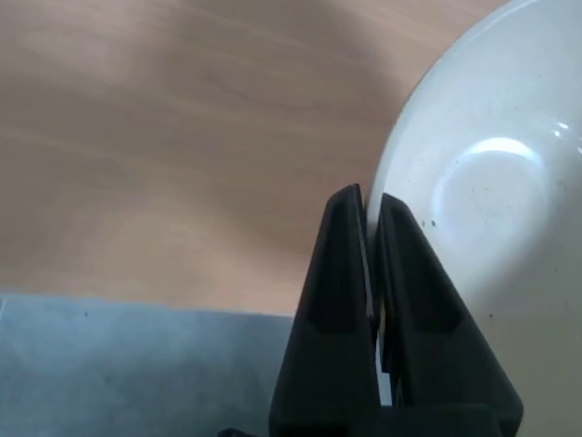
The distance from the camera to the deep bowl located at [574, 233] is 16 cm.
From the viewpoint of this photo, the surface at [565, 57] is 12 cm away.
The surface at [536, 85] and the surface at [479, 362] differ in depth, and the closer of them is the surface at [479, 362].
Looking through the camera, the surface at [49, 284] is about 17 cm away.
